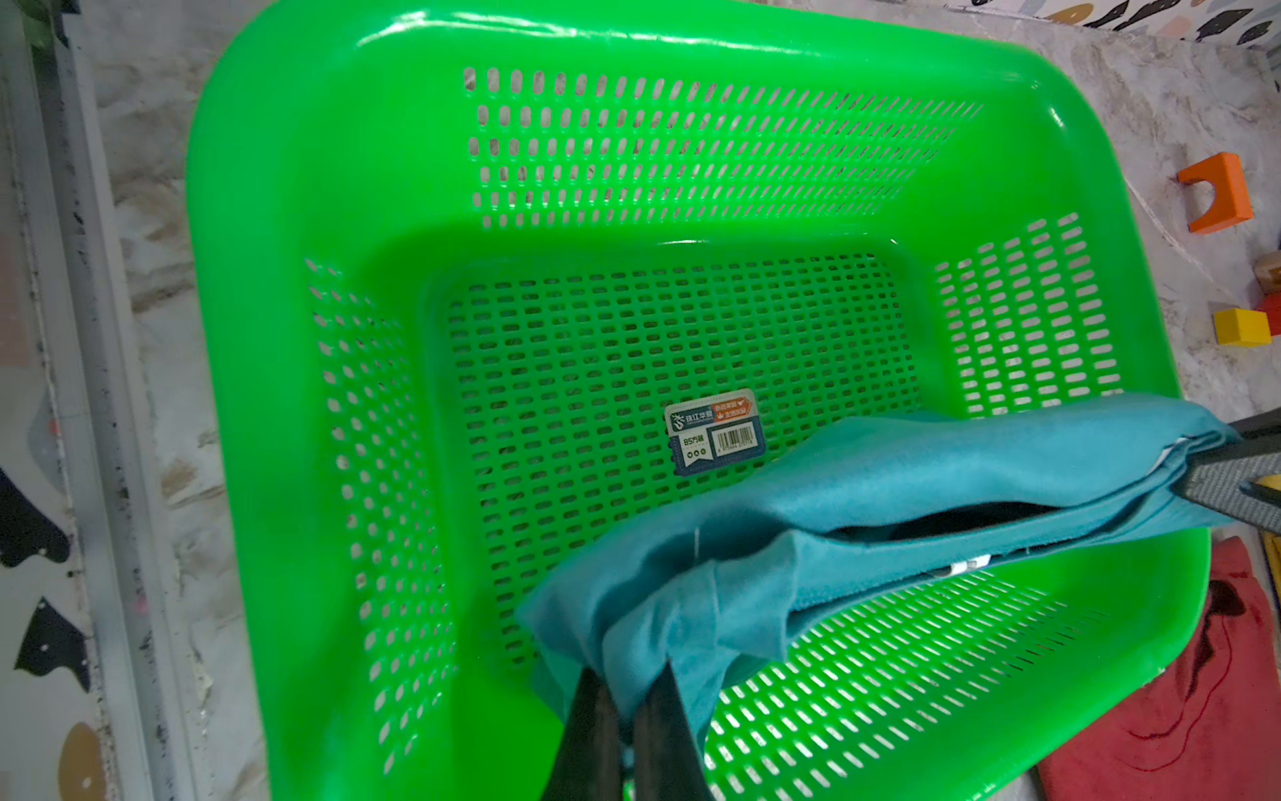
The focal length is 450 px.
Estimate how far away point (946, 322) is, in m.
0.28
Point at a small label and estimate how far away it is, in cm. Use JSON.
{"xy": [714, 426], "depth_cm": 23.2}
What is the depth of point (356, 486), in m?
0.12
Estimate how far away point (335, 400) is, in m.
0.12
